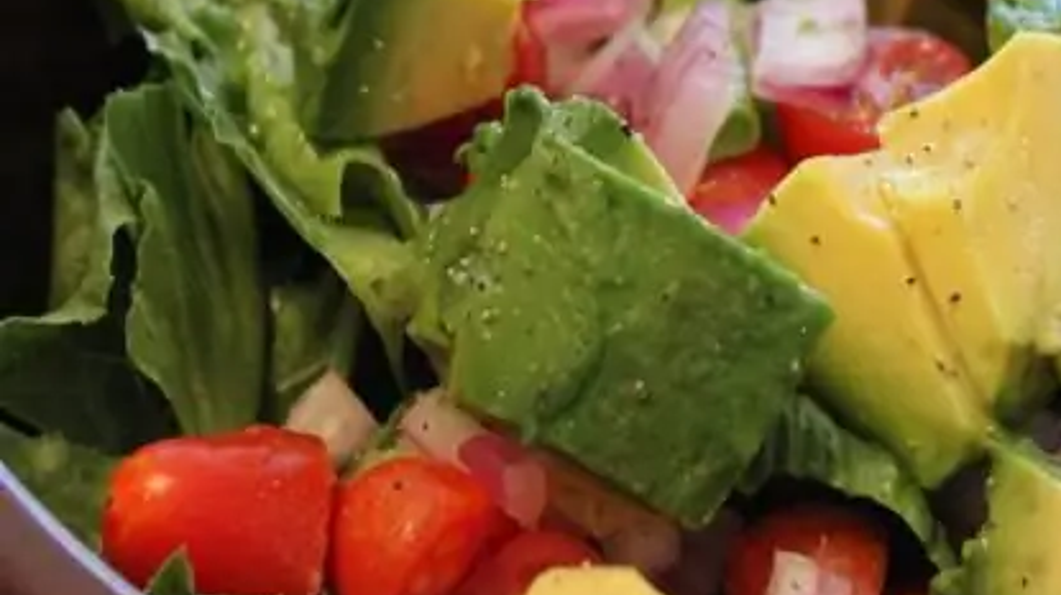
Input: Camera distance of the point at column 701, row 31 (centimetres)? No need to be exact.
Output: 45
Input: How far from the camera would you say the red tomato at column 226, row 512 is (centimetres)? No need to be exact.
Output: 40
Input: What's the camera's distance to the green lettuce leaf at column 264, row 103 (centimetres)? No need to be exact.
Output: 44
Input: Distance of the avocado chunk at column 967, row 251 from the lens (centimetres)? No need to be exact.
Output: 40
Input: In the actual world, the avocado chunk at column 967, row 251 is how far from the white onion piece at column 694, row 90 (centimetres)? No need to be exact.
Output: 5
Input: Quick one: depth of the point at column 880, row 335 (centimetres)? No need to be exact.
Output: 40
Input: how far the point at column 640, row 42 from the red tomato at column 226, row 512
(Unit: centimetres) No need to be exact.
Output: 8
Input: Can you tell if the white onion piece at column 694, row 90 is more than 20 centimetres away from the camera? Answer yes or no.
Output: Yes.
